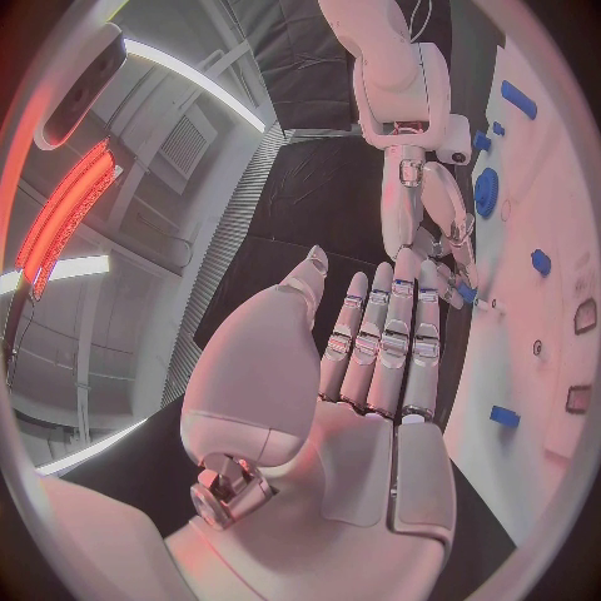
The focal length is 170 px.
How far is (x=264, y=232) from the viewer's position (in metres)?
1.05

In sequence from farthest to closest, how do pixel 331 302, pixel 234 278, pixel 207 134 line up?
pixel 207 134 → pixel 234 278 → pixel 331 302

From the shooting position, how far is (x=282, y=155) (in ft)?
3.90

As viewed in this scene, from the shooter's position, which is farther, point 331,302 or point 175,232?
point 175,232

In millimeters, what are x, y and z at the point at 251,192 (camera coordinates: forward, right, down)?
(1251, -419, -724)

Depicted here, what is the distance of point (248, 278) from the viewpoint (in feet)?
3.34

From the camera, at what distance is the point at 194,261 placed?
1380 mm

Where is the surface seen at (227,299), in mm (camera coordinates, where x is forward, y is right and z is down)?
(1063, -496, -11)

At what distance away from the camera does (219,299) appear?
1099 millimetres

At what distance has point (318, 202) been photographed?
0.92m

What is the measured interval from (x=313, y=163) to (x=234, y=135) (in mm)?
1231

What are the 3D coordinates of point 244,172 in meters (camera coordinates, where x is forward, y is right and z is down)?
(1.414, -0.555, -1.011)

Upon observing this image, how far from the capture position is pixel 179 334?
125.6cm

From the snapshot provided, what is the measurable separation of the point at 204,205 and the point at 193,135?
2.170 feet

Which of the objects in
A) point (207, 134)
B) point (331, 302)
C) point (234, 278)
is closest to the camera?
point (331, 302)

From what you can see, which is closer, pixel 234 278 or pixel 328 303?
pixel 328 303

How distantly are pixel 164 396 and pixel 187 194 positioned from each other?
5.429 feet

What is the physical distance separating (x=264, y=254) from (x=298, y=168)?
1.862 ft

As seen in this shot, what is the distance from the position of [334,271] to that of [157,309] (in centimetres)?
171.3

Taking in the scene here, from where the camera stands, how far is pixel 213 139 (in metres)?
1.41

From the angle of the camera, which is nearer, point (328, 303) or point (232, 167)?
point (328, 303)

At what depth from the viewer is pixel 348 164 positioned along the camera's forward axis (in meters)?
0.88

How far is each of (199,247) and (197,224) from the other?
23.4cm
